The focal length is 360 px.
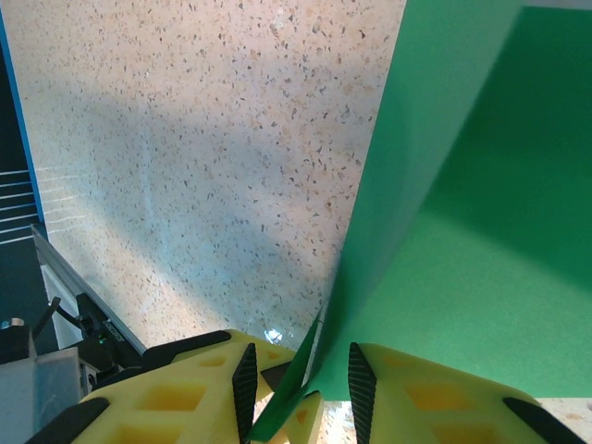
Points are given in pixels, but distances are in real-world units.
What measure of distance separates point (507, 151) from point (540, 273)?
36 mm

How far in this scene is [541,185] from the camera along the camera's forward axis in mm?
97

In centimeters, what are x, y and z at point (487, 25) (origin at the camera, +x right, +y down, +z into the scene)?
(5.2, -5.5, 9.7)

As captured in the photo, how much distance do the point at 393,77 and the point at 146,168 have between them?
20.4 centimetres

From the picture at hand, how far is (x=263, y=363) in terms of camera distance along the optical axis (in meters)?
0.164

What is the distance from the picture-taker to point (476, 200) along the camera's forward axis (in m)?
0.109

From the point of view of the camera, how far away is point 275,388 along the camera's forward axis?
0.170 m

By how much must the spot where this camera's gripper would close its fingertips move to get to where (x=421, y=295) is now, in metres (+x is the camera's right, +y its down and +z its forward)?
(0.043, -0.010, 0.036)

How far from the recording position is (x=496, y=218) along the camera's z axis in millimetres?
107

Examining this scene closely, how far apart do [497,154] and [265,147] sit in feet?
0.341

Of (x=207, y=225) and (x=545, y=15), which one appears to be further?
(x=207, y=225)

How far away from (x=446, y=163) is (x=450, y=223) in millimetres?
19

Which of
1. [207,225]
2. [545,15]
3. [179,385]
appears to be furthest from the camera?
[207,225]

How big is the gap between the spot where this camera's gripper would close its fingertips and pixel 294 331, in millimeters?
104

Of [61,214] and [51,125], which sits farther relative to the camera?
[61,214]

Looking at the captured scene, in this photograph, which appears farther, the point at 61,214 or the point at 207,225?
the point at 61,214

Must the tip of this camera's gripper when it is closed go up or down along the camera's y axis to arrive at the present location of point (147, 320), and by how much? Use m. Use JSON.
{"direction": "down", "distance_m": 0.054}

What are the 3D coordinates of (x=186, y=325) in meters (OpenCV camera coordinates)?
(-0.087, 0.078, 0.283)

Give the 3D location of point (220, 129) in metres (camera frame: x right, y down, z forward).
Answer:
(-0.041, -0.052, 0.195)

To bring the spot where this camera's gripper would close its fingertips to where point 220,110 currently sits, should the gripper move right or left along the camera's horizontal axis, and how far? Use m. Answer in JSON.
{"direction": "left", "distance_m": 0.042}

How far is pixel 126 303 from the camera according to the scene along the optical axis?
1.209ft

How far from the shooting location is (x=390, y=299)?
138mm

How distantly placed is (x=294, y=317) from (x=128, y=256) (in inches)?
8.27

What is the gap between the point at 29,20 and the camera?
1.191 ft

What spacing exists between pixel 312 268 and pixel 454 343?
0.071 m

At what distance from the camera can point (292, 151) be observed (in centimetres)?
16.4

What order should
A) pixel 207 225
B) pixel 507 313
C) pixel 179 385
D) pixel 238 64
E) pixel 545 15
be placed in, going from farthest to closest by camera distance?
pixel 207 225, pixel 238 64, pixel 507 313, pixel 545 15, pixel 179 385
